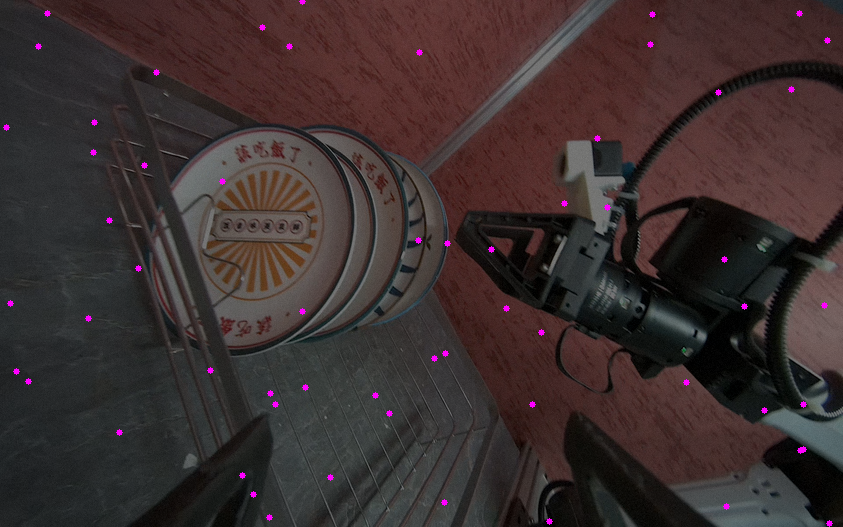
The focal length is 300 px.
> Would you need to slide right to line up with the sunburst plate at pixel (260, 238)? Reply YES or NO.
NO
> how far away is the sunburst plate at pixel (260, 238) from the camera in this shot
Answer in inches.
9.7 in
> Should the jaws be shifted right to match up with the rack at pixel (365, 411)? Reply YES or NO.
NO
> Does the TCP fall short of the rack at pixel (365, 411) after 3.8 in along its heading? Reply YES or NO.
YES
